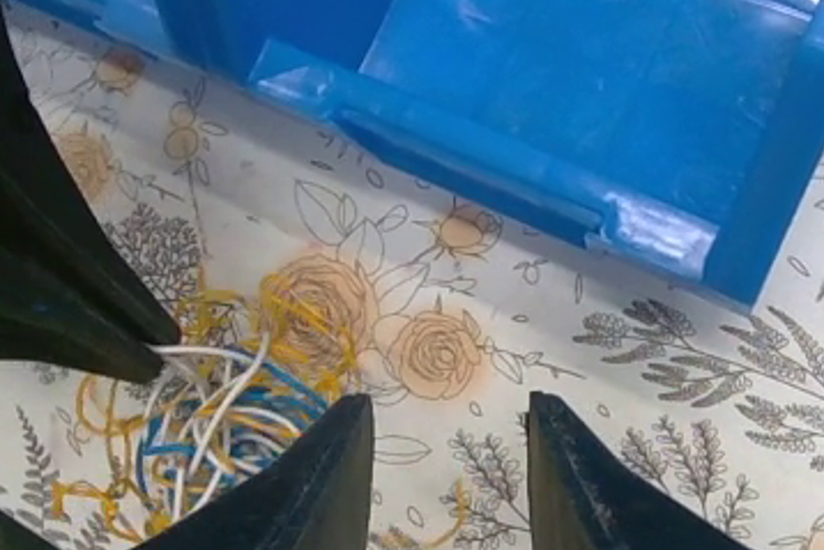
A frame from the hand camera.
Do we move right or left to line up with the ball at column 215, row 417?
The answer is left.
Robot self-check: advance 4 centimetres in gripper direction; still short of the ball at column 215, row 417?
Yes
